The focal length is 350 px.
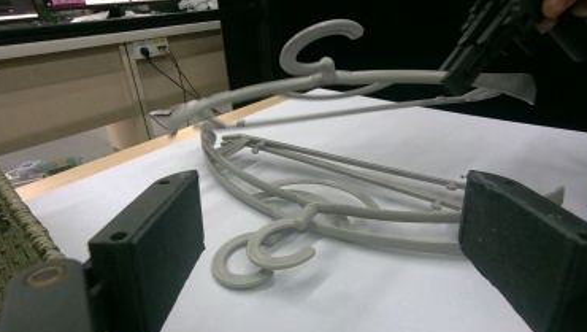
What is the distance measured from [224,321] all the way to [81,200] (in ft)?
0.854

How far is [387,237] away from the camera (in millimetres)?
301

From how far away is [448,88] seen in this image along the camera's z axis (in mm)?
308

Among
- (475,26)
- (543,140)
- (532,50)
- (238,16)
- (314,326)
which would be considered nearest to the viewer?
(314,326)

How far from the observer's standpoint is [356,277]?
10.93 inches

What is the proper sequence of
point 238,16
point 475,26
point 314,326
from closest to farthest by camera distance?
point 314,326, point 475,26, point 238,16

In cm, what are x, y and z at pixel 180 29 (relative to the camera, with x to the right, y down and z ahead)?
(-50.3, -60.7, 153.8)

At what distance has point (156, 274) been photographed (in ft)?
0.241

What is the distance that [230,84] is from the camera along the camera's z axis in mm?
1550

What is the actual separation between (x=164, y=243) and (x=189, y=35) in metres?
1.760

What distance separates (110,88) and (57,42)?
26.6cm

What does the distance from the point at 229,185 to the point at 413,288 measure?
22.5 cm

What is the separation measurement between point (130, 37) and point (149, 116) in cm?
38.2

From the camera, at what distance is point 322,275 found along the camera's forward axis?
28.1cm

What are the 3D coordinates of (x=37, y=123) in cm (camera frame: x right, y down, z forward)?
(-102.5, -17.1, 139.7)

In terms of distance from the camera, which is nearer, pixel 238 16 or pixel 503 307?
pixel 503 307

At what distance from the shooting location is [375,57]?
113.5cm

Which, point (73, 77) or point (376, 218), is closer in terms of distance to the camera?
point (376, 218)

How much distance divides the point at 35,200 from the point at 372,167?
0.400m

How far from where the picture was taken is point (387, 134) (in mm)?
515

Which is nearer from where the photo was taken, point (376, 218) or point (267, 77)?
point (376, 218)

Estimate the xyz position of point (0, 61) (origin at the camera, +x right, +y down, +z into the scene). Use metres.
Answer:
(-1.051, -0.376, 1.258)

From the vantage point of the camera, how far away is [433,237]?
0.312 metres
